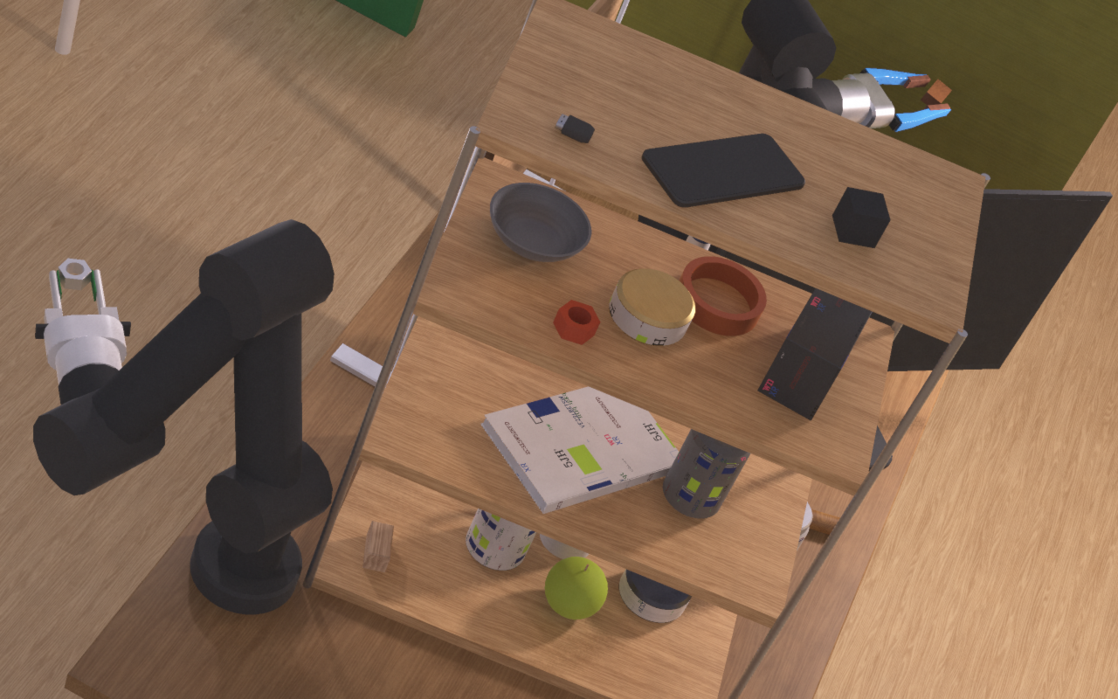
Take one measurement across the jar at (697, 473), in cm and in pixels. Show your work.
Actual span: about 6.8 cm
Opposite edges: (673, 461), (729, 490)
Apparent span = sqrt((729 - 673)^2 + (490 - 461)^2) = 63 px
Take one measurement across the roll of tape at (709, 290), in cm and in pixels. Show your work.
Actual span: about 9.3 cm
Opposite edges: (680, 276), (760, 316)
Apparent span = sqrt((760 - 680)^2 + (316 - 276)^2) = 89 px
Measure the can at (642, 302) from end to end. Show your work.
Actual span: about 8.4 cm
Opposite edges: (615, 289), (689, 326)
Apparent span = sqrt((689 - 615)^2 + (326 - 289)^2) = 83 px
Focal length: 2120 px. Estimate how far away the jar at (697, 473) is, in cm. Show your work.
Depth = focal length * actual span / apparent span = 2120 * 6.8 / 63 = 228.8 cm
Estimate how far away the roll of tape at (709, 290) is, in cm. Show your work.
Depth = focal length * actual span / apparent span = 2120 * 9.3 / 89 = 221.5 cm
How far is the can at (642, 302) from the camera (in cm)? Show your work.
Depth = focal length * actual span / apparent span = 2120 * 8.4 / 83 = 214.6 cm
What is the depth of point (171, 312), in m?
3.508
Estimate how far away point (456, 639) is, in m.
2.416
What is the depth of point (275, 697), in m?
2.297
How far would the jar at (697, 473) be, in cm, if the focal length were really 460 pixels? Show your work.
Depth = focal length * actual span / apparent span = 460 * 6.8 / 63 = 49.7 cm
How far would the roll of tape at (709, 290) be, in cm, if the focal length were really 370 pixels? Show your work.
Depth = focal length * actual span / apparent span = 370 * 9.3 / 89 = 38.7 cm
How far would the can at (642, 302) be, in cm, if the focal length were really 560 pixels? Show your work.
Depth = focal length * actual span / apparent span = 560 * 8.4 / 83 = 56.7 cm
